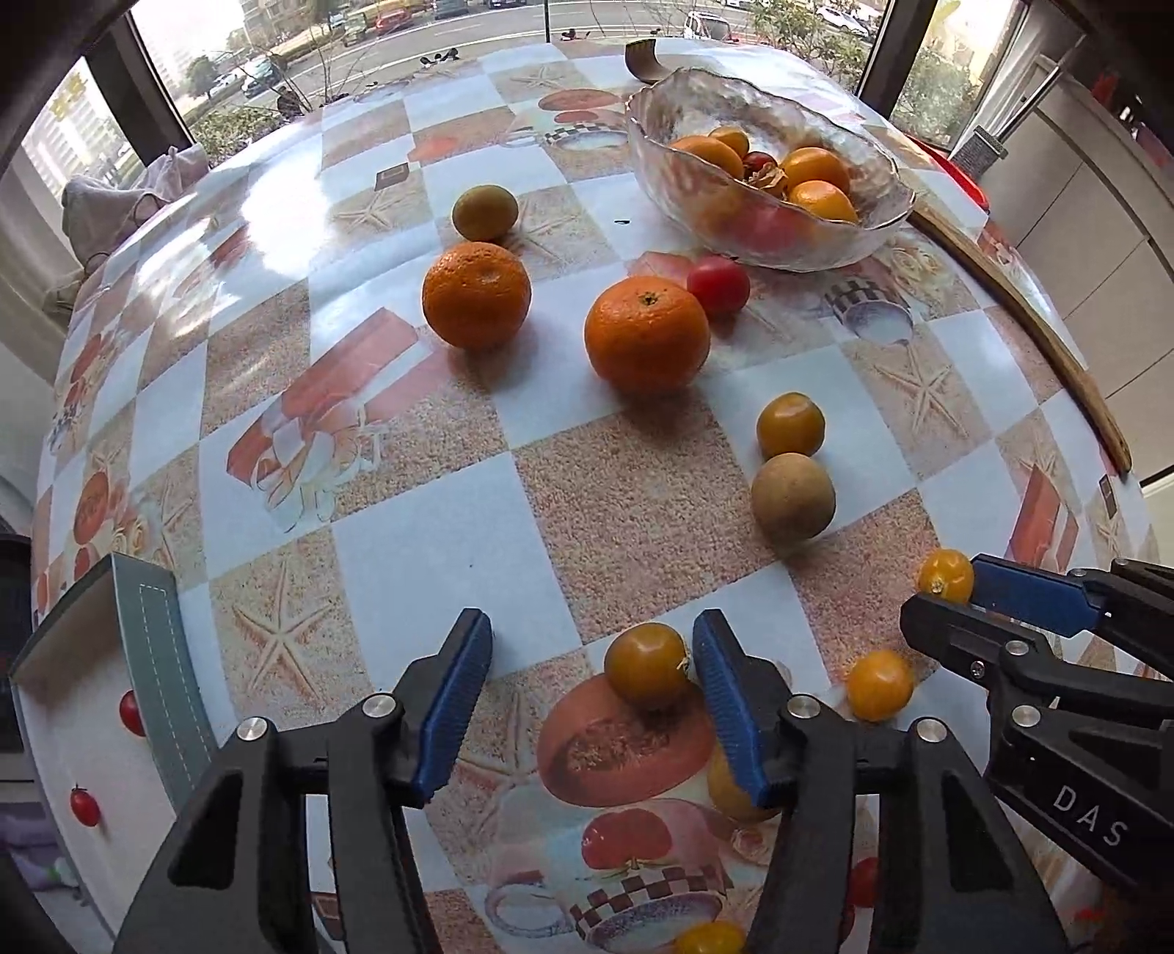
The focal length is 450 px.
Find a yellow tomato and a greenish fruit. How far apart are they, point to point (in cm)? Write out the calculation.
Yellow tomato: pixel (648, 665), depth ≈ 10.5 cm
Greenish fruit: pixel (485, 211), depth ≈ 15.0 cm
Difference in the image plane ≈ 16.5 cm
Depth difference = 15.0 - 10.5 = 4.5 cm
Total distance = sqrt(difference in the image plane^2 + depth difference^2) = sqrt(16.5^2 + 4.5^2) = 17.1 cm
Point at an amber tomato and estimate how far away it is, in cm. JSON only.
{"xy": [791, 424], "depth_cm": 12.4}
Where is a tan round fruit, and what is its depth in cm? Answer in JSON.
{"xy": [793, 500], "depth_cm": 11.4}
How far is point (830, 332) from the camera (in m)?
0.154
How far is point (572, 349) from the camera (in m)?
0.150
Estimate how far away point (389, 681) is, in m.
0.119
